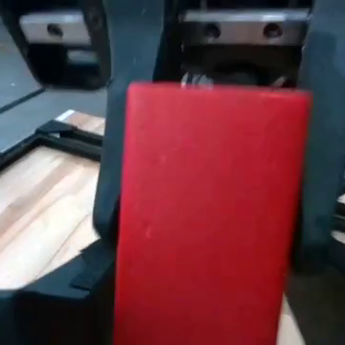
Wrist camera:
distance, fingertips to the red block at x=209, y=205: 0.044 m
